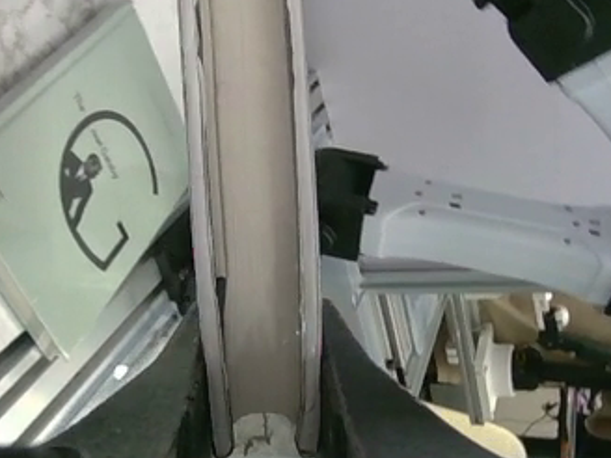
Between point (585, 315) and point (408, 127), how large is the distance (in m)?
0.770

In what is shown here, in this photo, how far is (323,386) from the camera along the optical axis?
4.56 inches

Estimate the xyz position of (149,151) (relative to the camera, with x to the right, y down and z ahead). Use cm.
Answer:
(-11.6, -5.8, 53.9)

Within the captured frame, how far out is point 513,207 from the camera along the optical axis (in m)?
0.563

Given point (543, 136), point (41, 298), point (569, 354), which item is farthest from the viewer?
point (569, 354)

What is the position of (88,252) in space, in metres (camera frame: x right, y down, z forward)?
(-0.142, 0.015, 0.473)

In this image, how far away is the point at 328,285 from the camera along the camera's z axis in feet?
2.924

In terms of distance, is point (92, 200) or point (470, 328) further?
point (470, 328)

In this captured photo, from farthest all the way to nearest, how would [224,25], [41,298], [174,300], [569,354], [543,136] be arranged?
[569,354] → [543,136] → [174,300] → [41,298] → [224,25]

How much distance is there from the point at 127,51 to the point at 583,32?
0.305 metres

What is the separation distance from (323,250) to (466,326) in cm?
98.2

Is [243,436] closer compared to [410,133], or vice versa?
[243,436]

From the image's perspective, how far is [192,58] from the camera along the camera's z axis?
11.2 cm

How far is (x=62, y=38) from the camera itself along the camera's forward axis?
0.484 m

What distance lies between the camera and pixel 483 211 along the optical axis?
0.557 meters

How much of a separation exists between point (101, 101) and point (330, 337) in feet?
1.347

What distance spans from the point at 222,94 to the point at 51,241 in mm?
360

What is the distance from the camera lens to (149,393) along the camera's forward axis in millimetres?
96

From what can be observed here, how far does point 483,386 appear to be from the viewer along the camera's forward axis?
1546 millimetres

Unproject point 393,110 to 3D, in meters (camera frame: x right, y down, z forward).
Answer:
(0.107, -0.145, 0.895)

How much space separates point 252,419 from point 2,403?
0.365 metres

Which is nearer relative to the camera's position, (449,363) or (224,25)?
(224,25)

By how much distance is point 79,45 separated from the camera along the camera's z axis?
0.472 m
